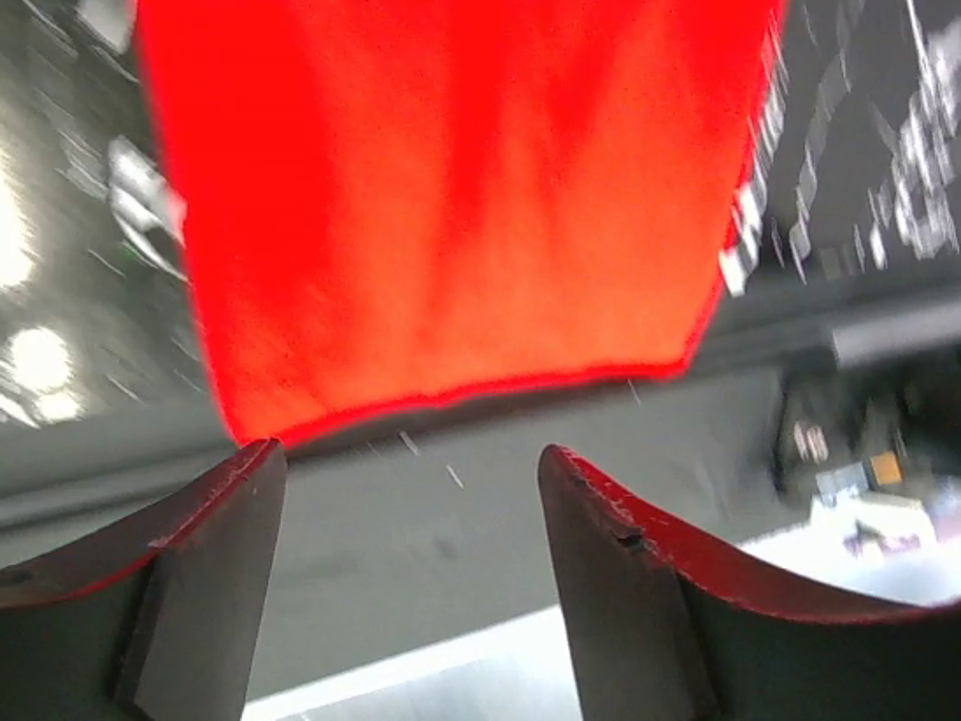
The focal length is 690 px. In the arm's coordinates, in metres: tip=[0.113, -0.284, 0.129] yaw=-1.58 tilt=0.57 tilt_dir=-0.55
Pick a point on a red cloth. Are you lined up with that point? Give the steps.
Red cloth: pixel (455, 165)
Where the gripper would land: (314, 312)
Gap right in the picture: about 0.053 m
Gap up in the picture: about 0.052 m
Picture right, in the arm's axes = (cos(yaw), sin(yaw)) = (cos(-1.58), sin(-1.58)) = (-0.009, -1.000)
Picture up, in the arm's axes = (-sin(yaw), cos(yaw)) = (1.000, -0.009)
Move = gap right * picture right + gap up * picture up = 0.053 * (-0.009, -1.000) + 0.052 * (1.000, -0.009) = (0.052, -0.053) m
New position = tip + move = (0.113, -0.284) + (0.052, -0.053) = (0.165, -0.337) m
Distance to move = sqrt(0.052^2 + (-0.053)^2) = 0.074 m
Lined up (within 0.02 m)? 0.074 >= 0.02, so no
